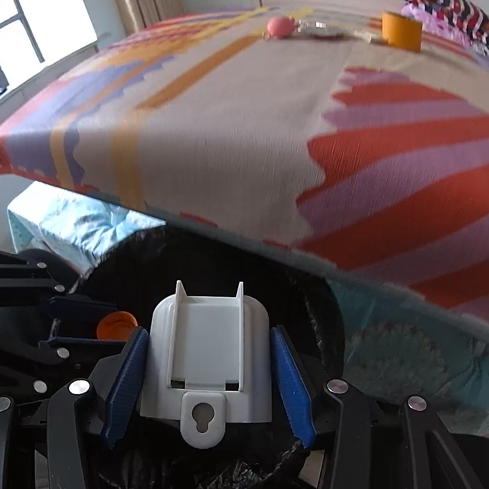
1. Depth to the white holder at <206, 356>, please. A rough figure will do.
10 cm
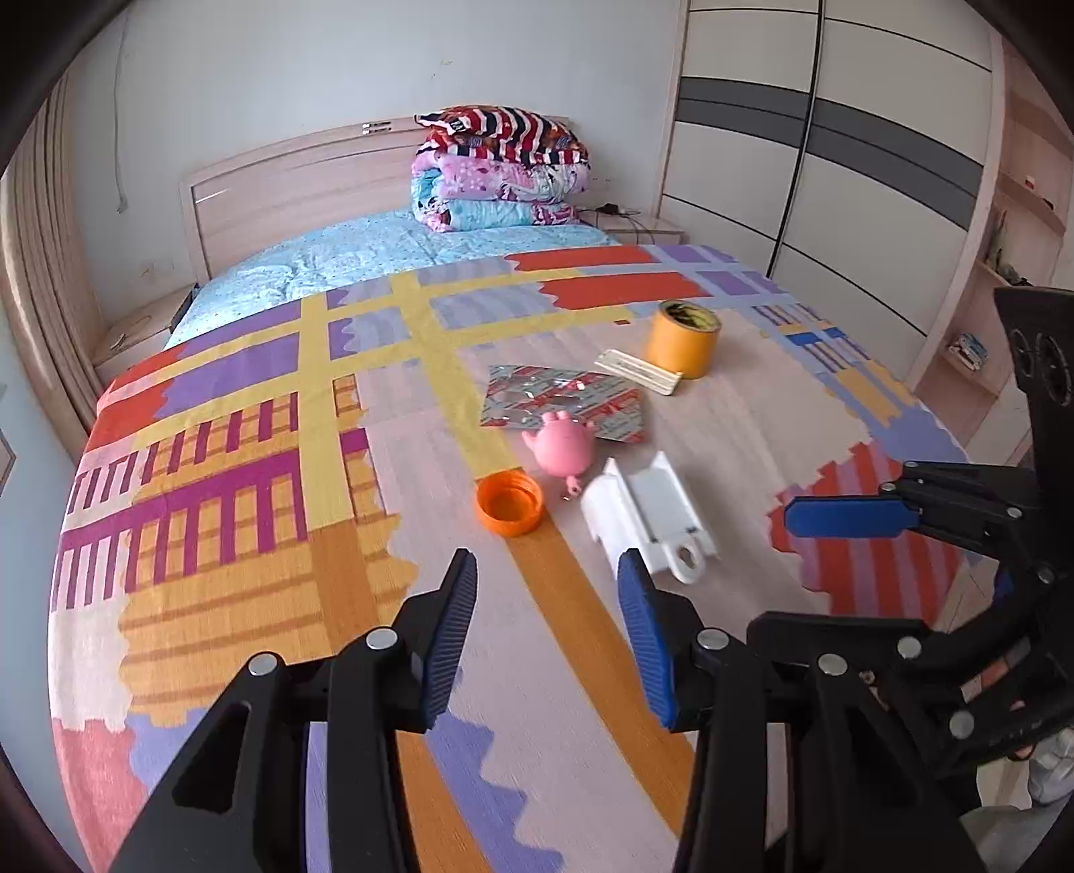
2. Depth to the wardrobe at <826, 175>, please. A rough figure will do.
113 cm
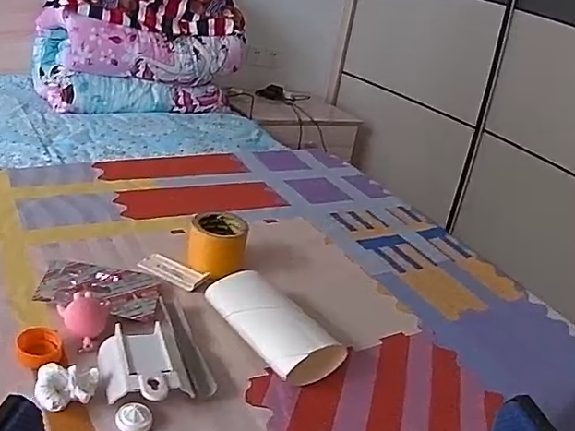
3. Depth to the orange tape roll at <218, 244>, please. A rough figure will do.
45 cm
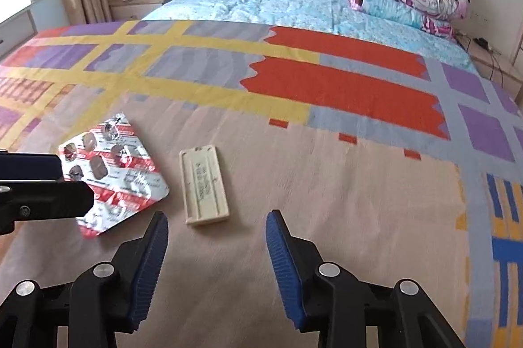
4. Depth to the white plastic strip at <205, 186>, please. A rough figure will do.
16 cm
